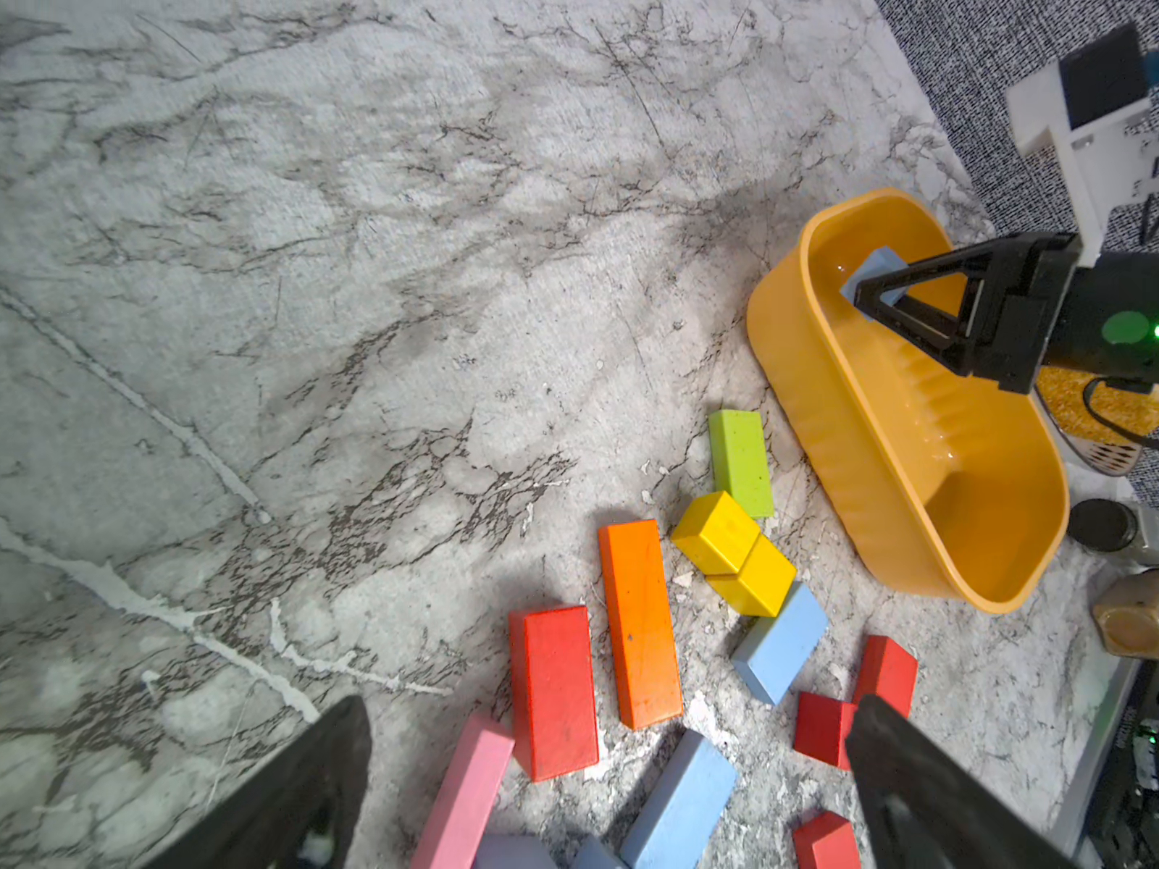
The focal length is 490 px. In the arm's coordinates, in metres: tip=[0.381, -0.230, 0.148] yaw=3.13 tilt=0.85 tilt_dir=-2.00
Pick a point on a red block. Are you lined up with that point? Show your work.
Red block: pixel (552, 692)
Going straight down, the gripper lands at: (472, 651)
Gap right in the picture ~ 0.026 m
Gap up in the picture ~ -0.013 m
Picture right, in the arm's axes = (cos(yaw), sin(yaw)) = (cos(3.13), sin(3.13)) = (-1.000, 0.012)
Picture up, in the arm's axes = (-sin(yaw), cos(yaw)) = (-0.012, -1.000)
Move = gap right * picture right + gap up * picture up = 0.026 * (-1.000, 0.012) + (-0.013) * (-0.012, -1.000) = (-0.026, 0.013) m
Goal = tip + move = (0.381, -0.230) + (-0.026, 0.013) = (0.355, -0.217) m
Distance to move = sqrt((-0.026)**2 + 0.013**2) = 0.029 m
Lined up (within 0.02 m)? 0.029 >= 0.02, so no
